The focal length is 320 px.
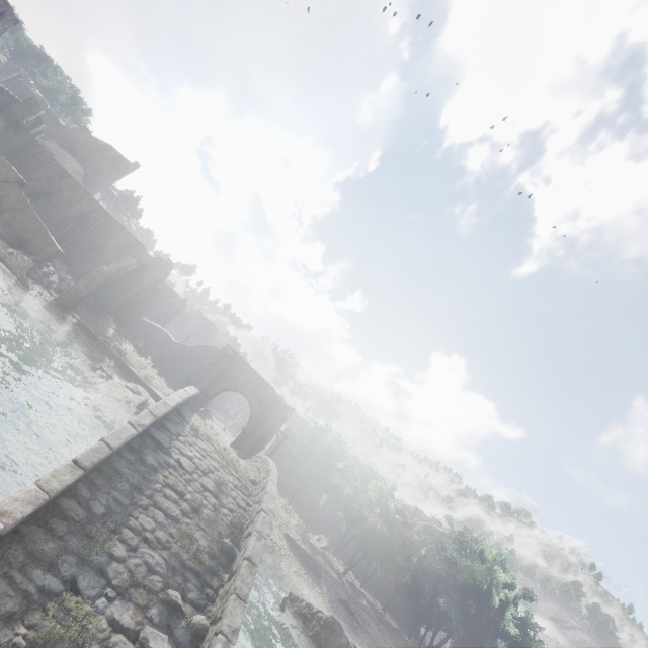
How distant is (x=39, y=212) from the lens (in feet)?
108

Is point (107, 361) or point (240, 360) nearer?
point (107, 361)

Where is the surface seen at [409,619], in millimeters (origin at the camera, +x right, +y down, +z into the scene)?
(11223, 38715, 42500)

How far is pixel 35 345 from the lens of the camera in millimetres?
17609

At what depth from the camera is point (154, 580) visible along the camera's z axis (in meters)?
5.69

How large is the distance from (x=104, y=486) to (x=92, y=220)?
37229 millimetres

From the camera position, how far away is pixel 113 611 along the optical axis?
4.94m

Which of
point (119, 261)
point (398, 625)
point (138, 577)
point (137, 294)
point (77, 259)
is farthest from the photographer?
point (398, 625)

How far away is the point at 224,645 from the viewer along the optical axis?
5.12 metres

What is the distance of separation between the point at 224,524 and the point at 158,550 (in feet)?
6.04

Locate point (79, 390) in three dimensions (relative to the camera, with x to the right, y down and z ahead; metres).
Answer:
(-12.56, 3.41, 16.64)

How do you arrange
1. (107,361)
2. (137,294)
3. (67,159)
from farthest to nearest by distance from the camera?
(67,159)
(137,294)
(107,361)

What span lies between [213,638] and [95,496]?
10.4 feet

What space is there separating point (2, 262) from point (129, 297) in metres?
10.1

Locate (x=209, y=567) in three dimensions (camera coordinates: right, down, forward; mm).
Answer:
(-2346, 4970, 6613)

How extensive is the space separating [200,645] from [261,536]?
7.04ft

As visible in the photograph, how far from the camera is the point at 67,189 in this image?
34.2 meters

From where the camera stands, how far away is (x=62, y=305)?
22688mm

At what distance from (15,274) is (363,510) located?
3068 centimetres

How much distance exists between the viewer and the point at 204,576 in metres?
6.40

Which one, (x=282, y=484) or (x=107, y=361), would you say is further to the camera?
(x=282, y=484)

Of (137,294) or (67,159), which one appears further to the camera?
(67,159)

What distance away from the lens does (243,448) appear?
2394 cm
